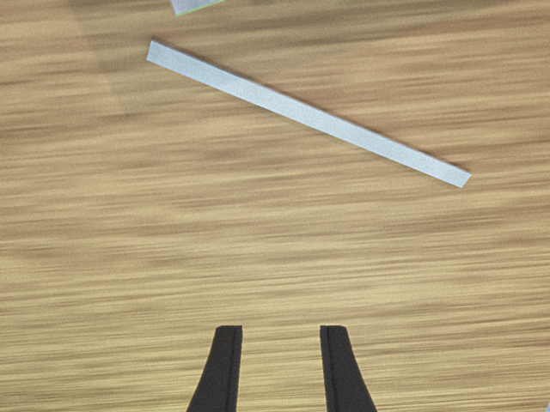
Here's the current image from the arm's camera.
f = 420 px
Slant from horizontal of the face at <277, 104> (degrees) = 0
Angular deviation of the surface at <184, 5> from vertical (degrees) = 89
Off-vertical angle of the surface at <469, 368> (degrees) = 90
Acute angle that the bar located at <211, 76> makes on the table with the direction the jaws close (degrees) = 24
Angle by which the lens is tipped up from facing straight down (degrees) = 33
